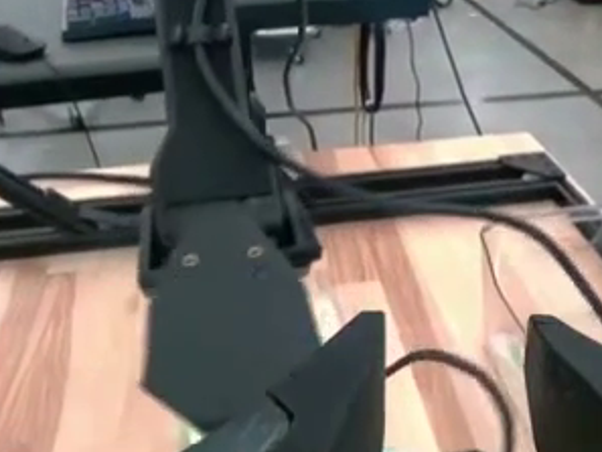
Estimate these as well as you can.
Which of these is closer to the viewer: pixel (552, 7) or pixel (270, 169)?
Pixel (270, 169).
What's the camera depth reading for pixel (65, 116)?
3051mm.
Depth-wise, which is further back, pixel (234, 226) or pixel (313, 82)?
Pixel (313, 82).
Please tell me the depth of pixel (343, 191) as seen from the camera.
735mm.
I'd like the distance from the camera to pixel (21, 325).
599mm.
Find the real distance, not the image one, between pixel (313, 82) and pixel (65, 116).
1139mm.
